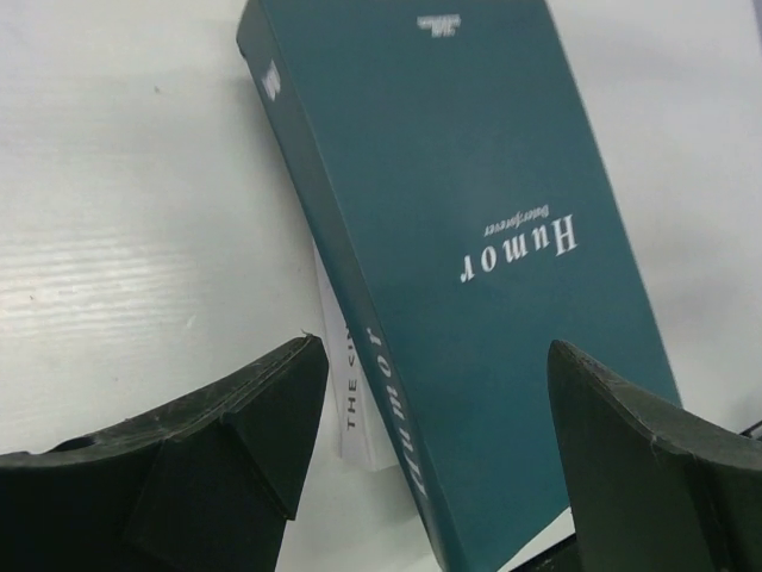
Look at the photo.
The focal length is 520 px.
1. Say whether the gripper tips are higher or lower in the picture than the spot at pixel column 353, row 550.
Higher.
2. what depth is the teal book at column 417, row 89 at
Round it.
Approximately 9 inches.
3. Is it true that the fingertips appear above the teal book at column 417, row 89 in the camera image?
No.
